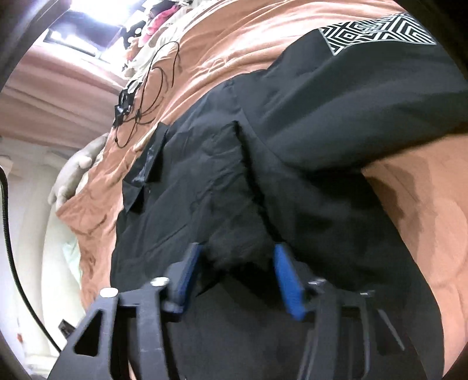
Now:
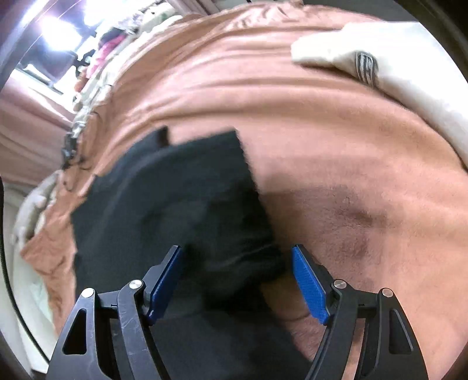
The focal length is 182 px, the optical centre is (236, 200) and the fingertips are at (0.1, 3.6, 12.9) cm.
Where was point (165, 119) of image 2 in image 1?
[261, 62]
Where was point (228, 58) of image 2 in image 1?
[324, 18]
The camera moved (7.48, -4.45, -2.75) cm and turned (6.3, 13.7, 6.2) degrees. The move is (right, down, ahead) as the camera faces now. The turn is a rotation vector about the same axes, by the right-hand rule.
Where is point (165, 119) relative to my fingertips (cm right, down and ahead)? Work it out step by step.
Same point in image 1: (261, 62)
Lens distortion: too large to triangulate
Depth ~ 23.3 cm
Right of the camera ~ -10.4 cm
Down from the camera ~ -11.8 cm
Offset = (right, down, depth) - fingertips = (-10.4, -11.8, 23.3) - (0.1, 3.6, 12.9) = (-10.5, -15.4, 10.4) cm
Would the fingertips close on that exact spot? no
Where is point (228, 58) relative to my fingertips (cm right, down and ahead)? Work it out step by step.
Same point in image 1: (324, 18)
Lens distortion: too large to triangulate
Depth ~ 21.3 cm
Right of the camera ~ -1.3 cm
Down from the camera ~ -21.5 cm
Offset = (right, down, depth) - fingertips = (-1.3, -21.5, 21.3) - (0.1, 3.6, 12.9) = (-1.4, -25.1, 8.4) cm
Would the fingertips close on that exact spot? no
